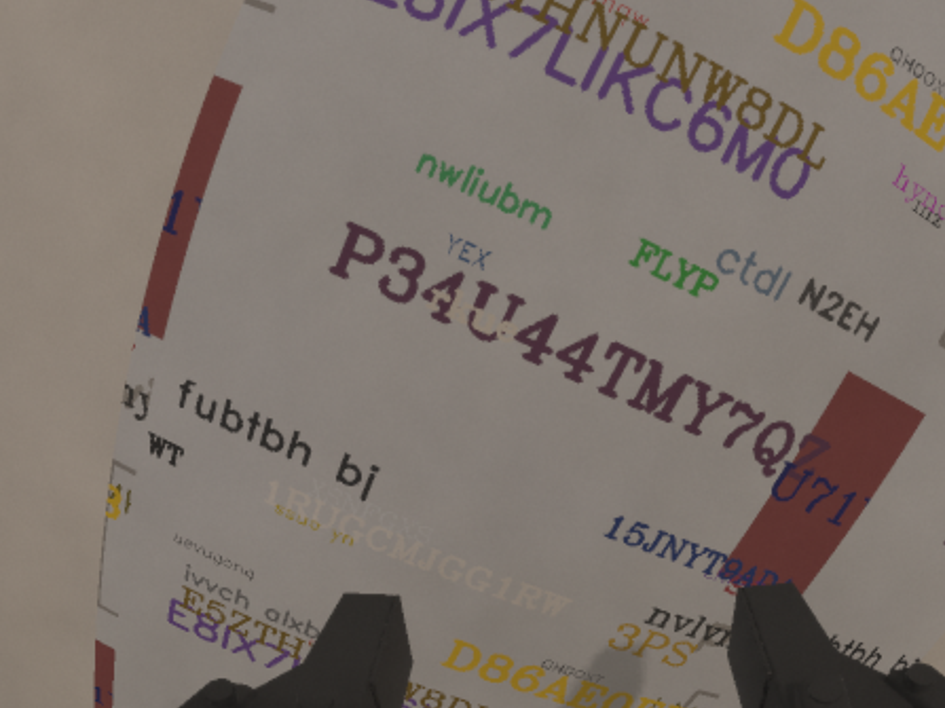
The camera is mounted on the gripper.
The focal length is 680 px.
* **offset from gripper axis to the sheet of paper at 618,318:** 0.4 inches right; 1.8 inches up
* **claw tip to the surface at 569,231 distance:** 2.7 inches
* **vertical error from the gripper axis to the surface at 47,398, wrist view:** 1.2 inches up
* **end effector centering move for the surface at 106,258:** 3.7 inches left; 2.4 inches up
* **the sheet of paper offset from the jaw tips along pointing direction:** 1.2 inches
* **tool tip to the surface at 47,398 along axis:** 1.1 inches
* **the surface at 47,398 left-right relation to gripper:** left
